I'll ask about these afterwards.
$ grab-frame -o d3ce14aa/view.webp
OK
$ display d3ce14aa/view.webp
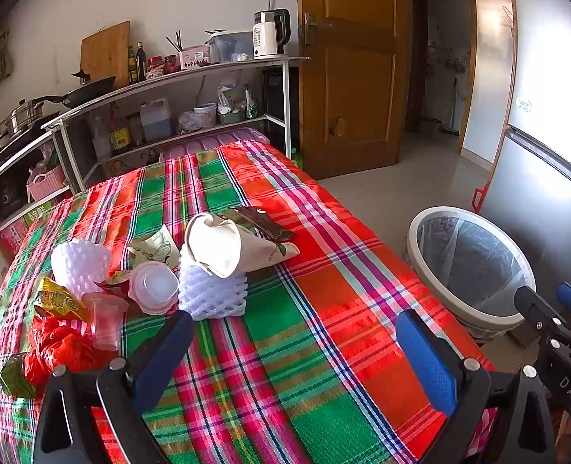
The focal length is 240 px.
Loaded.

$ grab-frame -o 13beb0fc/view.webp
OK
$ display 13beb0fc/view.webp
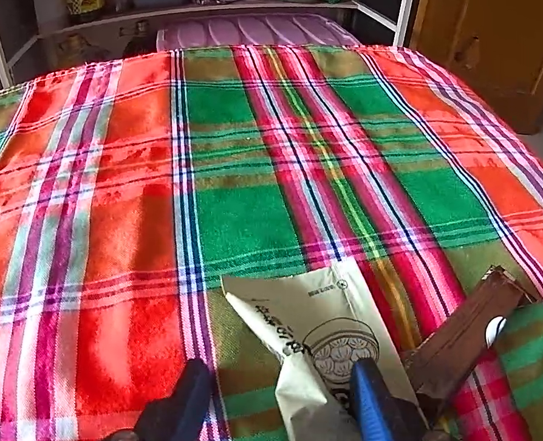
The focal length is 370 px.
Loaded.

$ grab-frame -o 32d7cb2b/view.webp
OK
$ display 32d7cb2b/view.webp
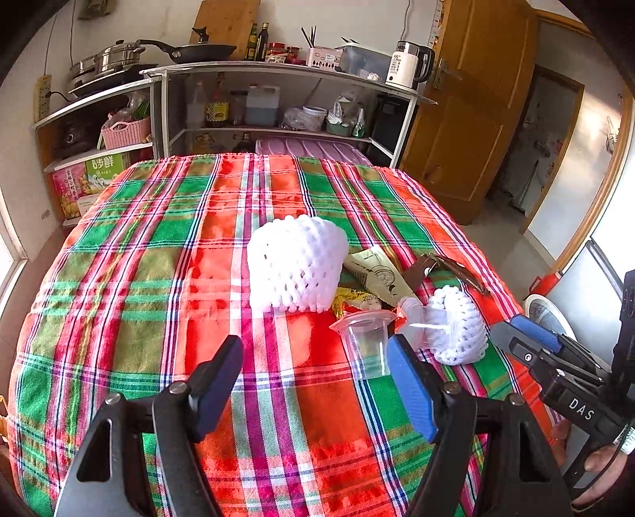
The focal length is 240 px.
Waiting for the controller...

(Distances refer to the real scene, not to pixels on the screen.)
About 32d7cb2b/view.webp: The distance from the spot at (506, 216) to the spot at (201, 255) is 119.9 inches.
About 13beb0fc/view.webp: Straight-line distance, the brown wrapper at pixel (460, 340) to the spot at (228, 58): 10.5 inches.
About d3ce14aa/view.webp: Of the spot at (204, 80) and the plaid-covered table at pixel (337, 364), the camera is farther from the spot at (204, 80).
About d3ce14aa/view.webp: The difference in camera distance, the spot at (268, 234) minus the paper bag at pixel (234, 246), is 3.5 inches.
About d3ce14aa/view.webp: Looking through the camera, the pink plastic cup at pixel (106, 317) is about 5.9 inches away.
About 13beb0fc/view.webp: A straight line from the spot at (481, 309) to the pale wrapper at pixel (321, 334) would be 2.5 inches long.
